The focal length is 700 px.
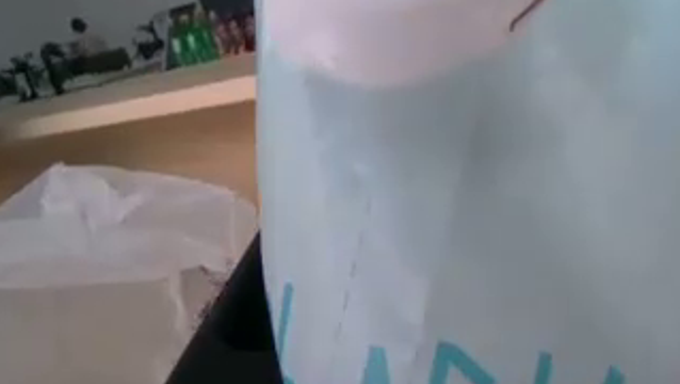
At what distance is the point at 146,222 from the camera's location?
1.768ft

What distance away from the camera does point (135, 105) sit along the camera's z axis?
0.640 metres

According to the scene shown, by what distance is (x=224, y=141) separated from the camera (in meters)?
0.754

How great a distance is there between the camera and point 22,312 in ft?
1.764

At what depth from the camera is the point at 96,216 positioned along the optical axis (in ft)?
1.761

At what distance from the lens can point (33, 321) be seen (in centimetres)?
54.5

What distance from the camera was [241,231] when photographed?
53.2 cm

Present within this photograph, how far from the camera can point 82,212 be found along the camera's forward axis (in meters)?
0.541
